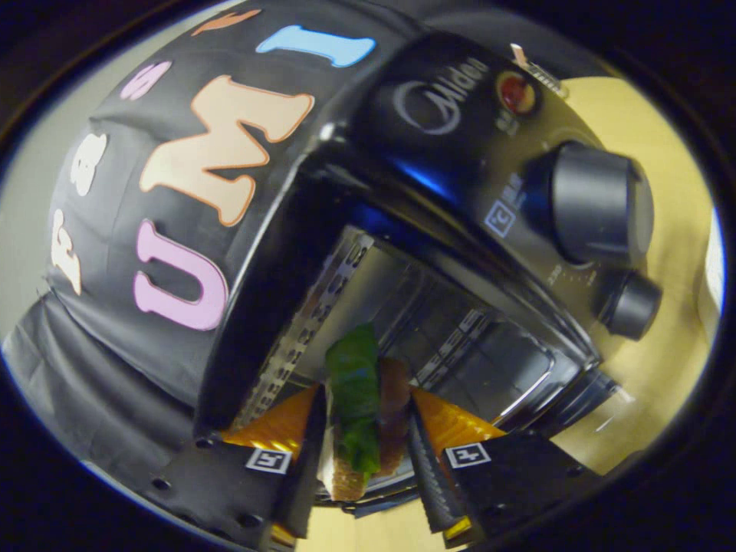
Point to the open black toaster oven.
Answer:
(418, 176)

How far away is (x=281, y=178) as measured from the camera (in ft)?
1.600

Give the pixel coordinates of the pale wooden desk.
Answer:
(663, 360)

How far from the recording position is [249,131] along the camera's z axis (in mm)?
424

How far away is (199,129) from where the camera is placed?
1.259ft

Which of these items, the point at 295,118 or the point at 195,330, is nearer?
the point at 295,118

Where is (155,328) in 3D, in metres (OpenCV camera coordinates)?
(-0.624, 0.168, 0.525)

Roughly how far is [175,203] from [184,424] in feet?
2.486

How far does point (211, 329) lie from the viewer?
1.872 ft

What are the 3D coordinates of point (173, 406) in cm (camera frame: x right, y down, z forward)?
(-64.6, 49.0, 52.9)

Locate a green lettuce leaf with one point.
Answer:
(356, 406)

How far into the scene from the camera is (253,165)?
1.510ft

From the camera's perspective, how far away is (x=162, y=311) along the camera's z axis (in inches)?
20.46

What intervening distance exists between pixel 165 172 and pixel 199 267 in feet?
0.982

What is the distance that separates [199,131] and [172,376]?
819 millimetres

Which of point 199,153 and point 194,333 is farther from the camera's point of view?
point 194,333

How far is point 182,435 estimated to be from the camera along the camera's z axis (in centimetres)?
45.4

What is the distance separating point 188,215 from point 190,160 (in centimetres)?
15.5

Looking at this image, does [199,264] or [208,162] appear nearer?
[208,162]

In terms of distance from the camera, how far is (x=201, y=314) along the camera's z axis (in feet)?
1.808
